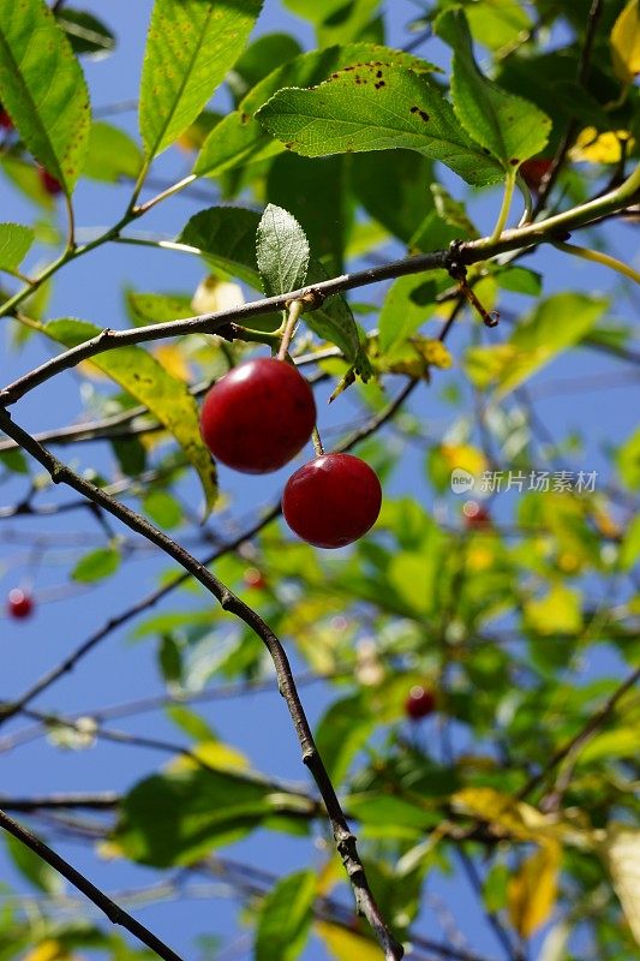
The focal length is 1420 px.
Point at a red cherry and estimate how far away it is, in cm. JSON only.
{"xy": [258, 416], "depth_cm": 21.7}
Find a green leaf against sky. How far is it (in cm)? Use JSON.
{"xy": [376, 120], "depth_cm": 24.0}
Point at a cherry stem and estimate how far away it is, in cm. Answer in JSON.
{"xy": [289, 327], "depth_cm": 21.7}
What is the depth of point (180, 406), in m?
0.297
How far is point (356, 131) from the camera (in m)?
0.241
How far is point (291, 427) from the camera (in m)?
0.219
